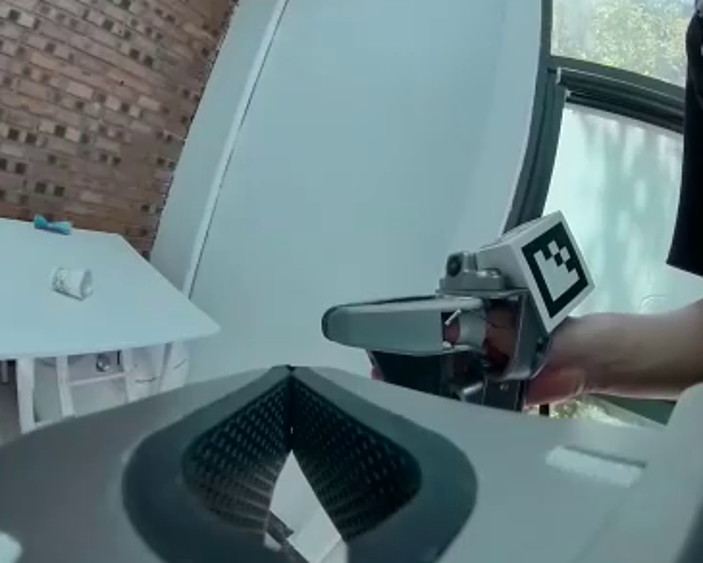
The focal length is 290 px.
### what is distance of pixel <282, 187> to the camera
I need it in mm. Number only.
909

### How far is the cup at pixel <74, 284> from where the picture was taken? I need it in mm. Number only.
487

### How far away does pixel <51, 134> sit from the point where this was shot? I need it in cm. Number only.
64.0

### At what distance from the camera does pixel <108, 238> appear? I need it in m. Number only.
0.931

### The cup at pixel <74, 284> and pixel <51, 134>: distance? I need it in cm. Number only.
76.6

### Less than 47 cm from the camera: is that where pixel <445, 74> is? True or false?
False.

